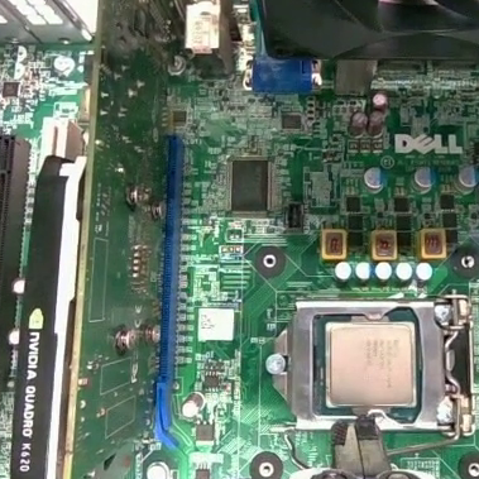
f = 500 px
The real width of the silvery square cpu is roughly three centimetres.
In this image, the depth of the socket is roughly eighteen centimetres.
